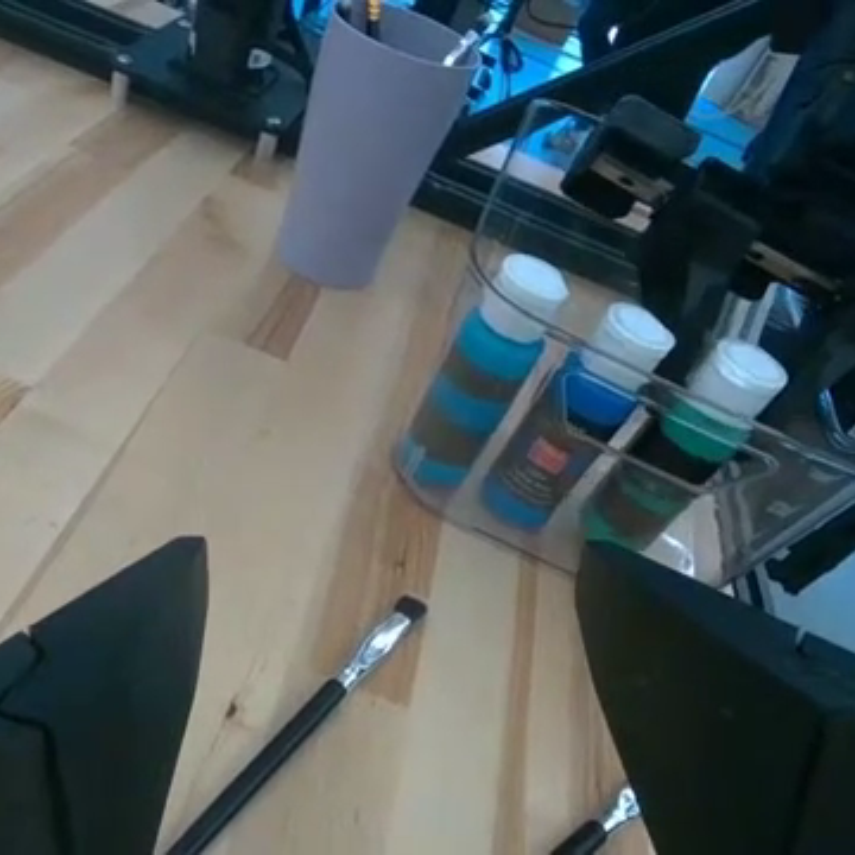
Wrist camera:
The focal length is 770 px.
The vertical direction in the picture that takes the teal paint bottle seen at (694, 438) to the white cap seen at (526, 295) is up.
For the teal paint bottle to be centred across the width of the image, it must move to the left.
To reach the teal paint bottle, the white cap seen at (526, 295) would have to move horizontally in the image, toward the right.
